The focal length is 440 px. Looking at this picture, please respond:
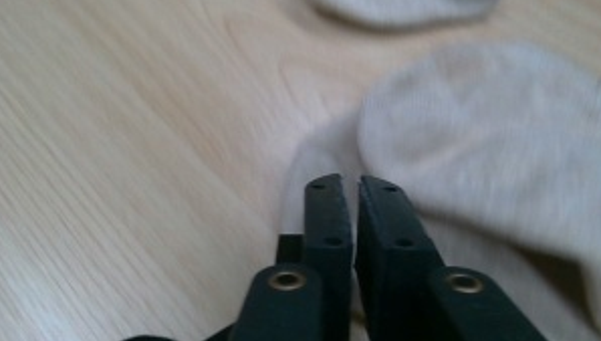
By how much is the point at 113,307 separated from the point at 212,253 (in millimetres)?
29

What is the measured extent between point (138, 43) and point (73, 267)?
84 mm

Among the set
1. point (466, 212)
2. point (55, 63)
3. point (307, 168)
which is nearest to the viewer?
point (466, 212)

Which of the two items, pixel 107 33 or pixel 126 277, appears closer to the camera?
pixel 126 277

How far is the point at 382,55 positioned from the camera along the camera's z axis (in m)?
0.16

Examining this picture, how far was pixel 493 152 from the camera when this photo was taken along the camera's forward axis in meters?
0.13

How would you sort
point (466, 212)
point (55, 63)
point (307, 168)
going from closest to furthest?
point (466, 212) → point (307, 168) → point (55, 63)

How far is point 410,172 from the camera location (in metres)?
0.12

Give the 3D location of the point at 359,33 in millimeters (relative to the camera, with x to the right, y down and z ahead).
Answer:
(23, -52, 168)

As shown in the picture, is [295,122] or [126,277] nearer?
[126,277]

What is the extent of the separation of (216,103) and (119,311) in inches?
2.79

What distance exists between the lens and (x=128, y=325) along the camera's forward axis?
11.1 centimetres

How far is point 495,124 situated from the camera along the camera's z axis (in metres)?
0.14

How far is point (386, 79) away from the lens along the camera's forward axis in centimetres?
15.3

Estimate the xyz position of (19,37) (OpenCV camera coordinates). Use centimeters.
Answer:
(-10.2, -4.8, 16.4)

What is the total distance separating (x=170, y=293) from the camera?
115 mm

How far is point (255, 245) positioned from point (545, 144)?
3.69 inches

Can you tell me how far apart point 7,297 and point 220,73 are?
92 mm

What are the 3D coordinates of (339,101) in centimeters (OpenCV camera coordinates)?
(1.3, -2.3, 15.0)

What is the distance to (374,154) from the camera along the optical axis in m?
0.12

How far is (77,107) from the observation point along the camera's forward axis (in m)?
0.15

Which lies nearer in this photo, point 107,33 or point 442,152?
point 442,152

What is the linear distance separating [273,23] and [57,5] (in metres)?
0.08
